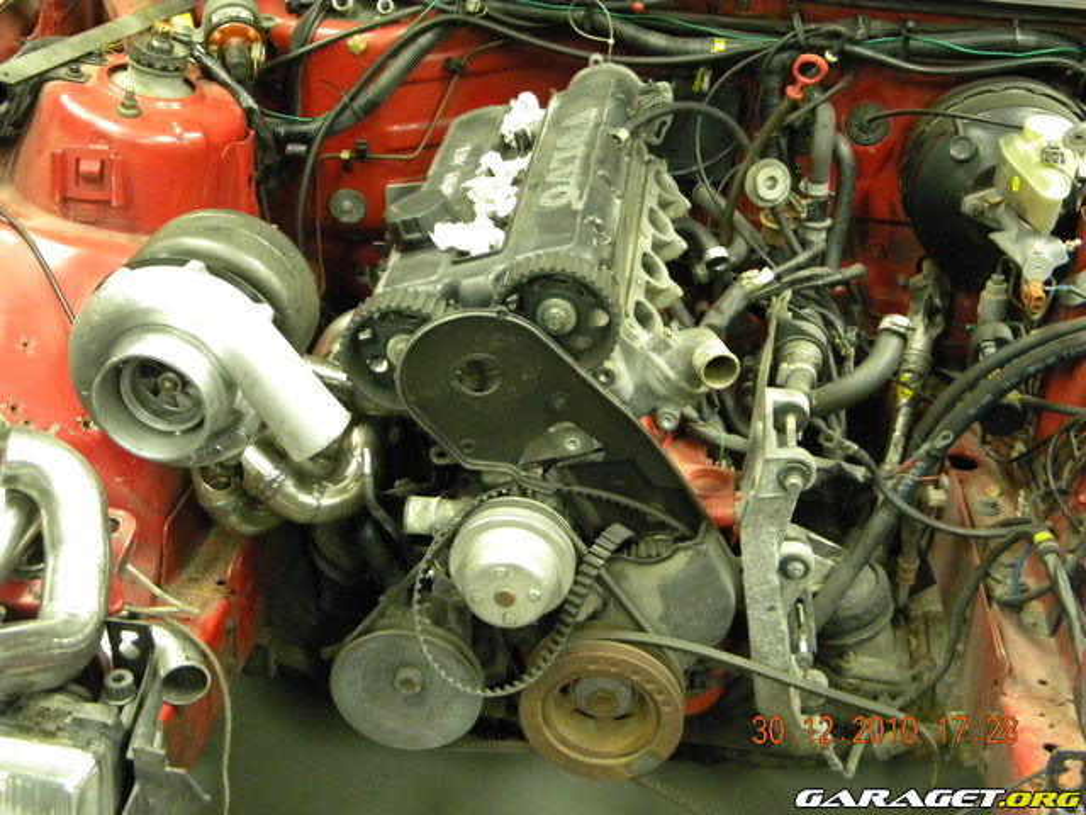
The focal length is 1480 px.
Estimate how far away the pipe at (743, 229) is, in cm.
164.0
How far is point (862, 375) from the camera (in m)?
1.42
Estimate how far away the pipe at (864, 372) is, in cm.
145.0
